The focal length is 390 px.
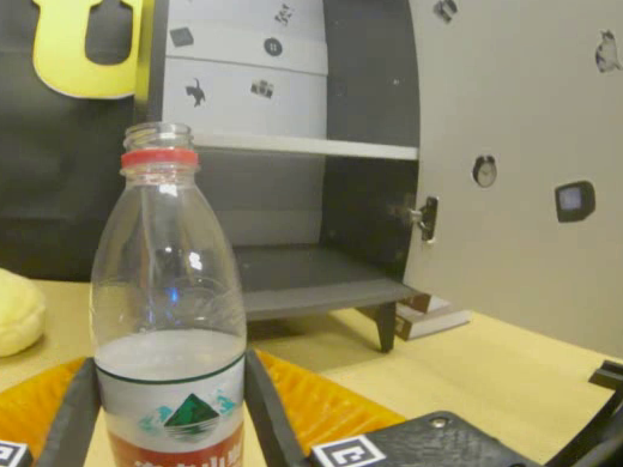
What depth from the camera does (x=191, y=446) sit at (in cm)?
11.8

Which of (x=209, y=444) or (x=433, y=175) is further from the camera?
(x=433, y=175)

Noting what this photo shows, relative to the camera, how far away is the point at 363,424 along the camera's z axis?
0.105 meters

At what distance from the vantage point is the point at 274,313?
0.405m

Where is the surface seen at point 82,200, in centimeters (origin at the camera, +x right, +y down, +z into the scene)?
(-42.2, -6.0, 61.5)

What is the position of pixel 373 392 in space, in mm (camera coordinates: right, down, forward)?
(98, 234, 465)

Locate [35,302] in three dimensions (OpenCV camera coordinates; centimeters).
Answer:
(-33.5, 11.8, 38.8)

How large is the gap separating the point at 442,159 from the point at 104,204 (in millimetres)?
583

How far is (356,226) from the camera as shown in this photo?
2.051 ft

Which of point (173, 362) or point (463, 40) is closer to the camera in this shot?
point (173, 362)

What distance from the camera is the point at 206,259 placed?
0.125m

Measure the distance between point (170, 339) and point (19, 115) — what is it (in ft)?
2.253

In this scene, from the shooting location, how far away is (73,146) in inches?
22.92

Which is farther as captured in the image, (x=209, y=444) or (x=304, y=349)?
(x=304, y=349)

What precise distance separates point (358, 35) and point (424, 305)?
0.528 m

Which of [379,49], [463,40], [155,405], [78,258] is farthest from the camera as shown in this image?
[78,258]

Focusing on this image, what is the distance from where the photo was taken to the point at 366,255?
603 mm

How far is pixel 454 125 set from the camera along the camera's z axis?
427 mm

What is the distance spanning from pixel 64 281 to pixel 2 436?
0.704 meters

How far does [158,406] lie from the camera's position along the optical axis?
0.112m

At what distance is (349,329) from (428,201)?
0.947 ft

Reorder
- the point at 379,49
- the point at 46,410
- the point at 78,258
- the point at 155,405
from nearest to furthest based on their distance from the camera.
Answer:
the point at 46,410
the point at 155,405
the point at 379,49
the point at 78,258

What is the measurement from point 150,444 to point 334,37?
0.744m
